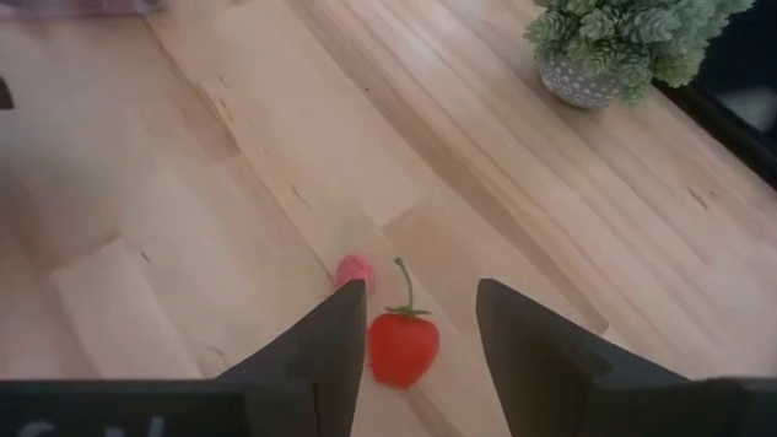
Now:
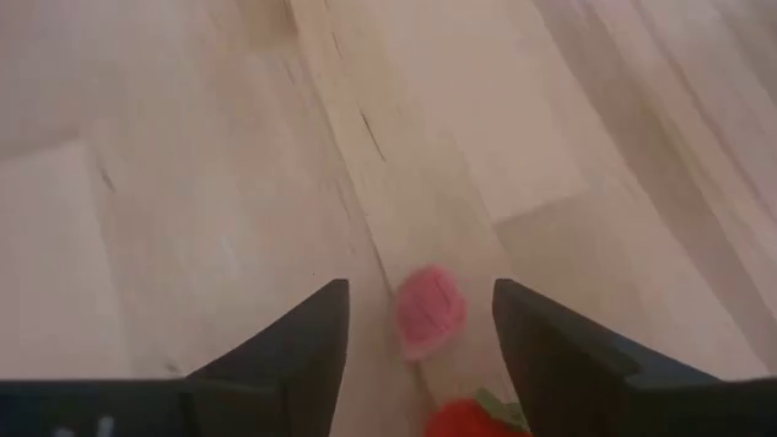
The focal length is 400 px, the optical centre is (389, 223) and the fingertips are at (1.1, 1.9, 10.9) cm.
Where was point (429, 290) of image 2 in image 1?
[351, 266]
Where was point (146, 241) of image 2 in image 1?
[179, 285]
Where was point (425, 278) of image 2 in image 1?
[348, 261]
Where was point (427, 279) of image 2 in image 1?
[349, 261]
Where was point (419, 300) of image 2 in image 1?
[347, 271]
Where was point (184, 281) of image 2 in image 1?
[210, 302]
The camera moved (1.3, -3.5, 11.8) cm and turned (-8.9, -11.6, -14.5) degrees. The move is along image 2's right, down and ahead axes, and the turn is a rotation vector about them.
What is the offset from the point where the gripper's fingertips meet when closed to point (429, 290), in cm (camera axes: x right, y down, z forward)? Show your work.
In image 1: (351, 266)
Lens distortion: small
Without the rotation = (351, 266) rotated by (8.9, 11.6, 14.5) degrees = (430, 204)
Disparity in y = 204 - 290 = -86 px
Pixels from centre = 204 - 223 = -19 px
Depth = (focal length * move down - pixels from centre * move ahead) / disparity = (400 * (-3.5) - (-19) * 11.8) / (-86) = (-1400 - (-224.2)) / (-86) = -1175.8 / (-86) = 13.7 cm
Right of the camera = (x - centre x) * depth / focal length = (429 - 389) * 13.7 / 400 = 1.4 cm
Down from the camera = (y - centre y) * depth / focal length = (290 - 223) * 13.7 / 400 = 2.3 cm
Offset = (right, down, depth) - fingertips = (1.4, 2.3, 13.7) - (1.1, 1.9, 10.9) = (0.3, 0.4, 2.8) cm
Would the fingertips close on that exact spot? no
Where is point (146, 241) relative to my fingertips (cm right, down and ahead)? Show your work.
In image 1: (179, 285)
Lens distortion: small
Without the rotation = (179, 285) rotated by (8.9, 11.6, 14.5) degrees = (273, 180)
Disparity in x = 273 - 146 = 127 px
Pixels from centre = 273 - 389 = -116 px
Depth = (focal length * move right - pixels from centre * move ahead) / disparity = (400 * 1.3 - (-116) * 11.8) / 127 = (520 - (-1368.8)) / 127 = 1888.8 / 127 = 14.9 cm
Right of the camera: about -9.2 cm
Down from the camera: about 0.7 cm
Offset = (right, down, depth) - fingertips = (-9.2, 0.7, 14.9) - (1.1, 1.9, 10.9) = (-10.3, -1.2, 4.0) cm
Would the fingertips close on that exact spot? no
